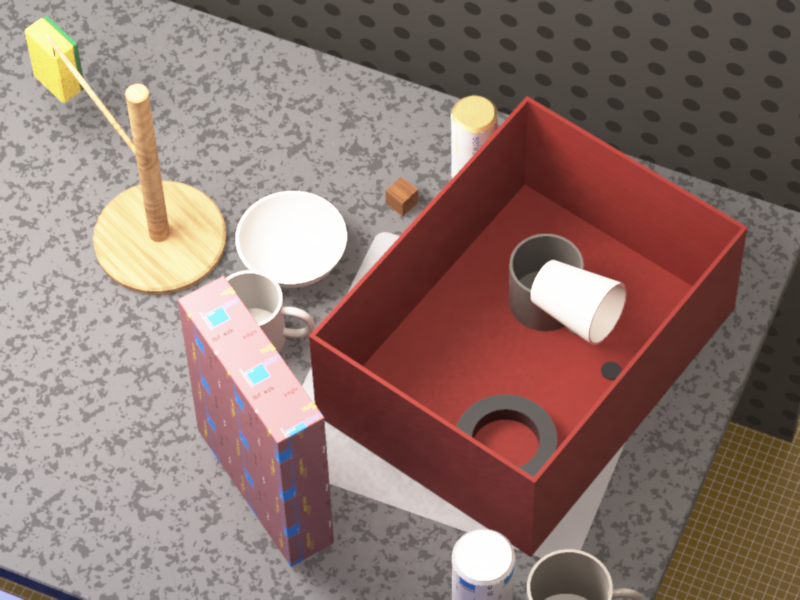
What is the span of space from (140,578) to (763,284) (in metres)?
0.798

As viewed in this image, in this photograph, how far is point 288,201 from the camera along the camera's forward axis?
3295 millimetres

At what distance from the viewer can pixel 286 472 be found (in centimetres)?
290.4

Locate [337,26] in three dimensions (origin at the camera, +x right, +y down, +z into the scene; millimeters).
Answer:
(-80, -350, 3601)

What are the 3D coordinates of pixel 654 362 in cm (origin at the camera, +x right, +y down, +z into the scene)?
(27.8, 6.8, 307.8)

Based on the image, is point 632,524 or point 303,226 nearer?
point 632,524

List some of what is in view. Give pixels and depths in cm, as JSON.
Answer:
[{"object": "cup", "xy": [580, 300], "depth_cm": 308.6}, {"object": "block", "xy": [401, 196], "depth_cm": 330.5}]

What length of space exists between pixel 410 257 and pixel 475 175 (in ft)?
0.406

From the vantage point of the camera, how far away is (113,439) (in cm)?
316.8

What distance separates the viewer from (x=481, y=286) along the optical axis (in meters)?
3.265

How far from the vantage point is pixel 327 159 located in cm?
336.9

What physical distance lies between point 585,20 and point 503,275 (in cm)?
34.0

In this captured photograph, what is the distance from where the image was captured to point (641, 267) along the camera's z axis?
3.275m

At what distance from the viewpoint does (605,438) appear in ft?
10.090

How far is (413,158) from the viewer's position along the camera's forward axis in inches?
132.60

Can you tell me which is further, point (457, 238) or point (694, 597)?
point (694, 597)

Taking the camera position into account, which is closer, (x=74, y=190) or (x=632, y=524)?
(x=632, y=524)

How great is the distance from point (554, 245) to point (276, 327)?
33.2 cm
